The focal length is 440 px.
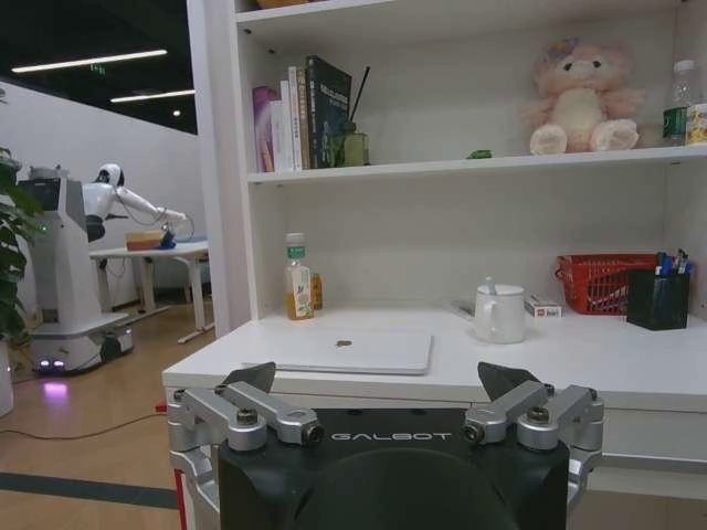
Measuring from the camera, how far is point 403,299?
3.878 feet

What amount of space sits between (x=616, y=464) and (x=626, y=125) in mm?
621

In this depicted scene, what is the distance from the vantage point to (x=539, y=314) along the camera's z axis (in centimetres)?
95.1

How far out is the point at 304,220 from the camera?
1.215 m

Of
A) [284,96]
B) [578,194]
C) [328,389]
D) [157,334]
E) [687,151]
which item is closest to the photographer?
[328,389]

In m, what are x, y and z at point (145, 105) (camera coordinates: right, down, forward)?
(-3.126, -2.463, 6.449)

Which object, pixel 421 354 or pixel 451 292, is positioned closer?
pixel 421 354

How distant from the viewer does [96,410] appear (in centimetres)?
231.9

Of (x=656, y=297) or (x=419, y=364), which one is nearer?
(x=419, y=364)

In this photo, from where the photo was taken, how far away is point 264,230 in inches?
42.40

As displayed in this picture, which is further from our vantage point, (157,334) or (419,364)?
(157,334)

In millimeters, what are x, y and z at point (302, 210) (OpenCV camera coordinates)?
(-146, -167, 1212)

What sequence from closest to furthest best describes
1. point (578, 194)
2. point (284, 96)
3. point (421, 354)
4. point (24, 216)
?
point (421, 354) < point (284, 96) < point (578, 194) < point (24, 216)

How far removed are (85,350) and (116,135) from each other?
3.236m

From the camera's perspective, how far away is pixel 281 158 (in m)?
1.024

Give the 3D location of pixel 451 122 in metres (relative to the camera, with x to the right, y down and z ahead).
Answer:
(0.246, -0.377, 1.101)

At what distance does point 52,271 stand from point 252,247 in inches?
97.29

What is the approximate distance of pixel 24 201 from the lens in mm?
2348

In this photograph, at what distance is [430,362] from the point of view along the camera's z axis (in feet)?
2.322

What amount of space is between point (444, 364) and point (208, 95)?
1015mm

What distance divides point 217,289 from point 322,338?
60.2cm

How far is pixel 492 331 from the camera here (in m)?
0.779

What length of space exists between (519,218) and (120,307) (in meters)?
4.809
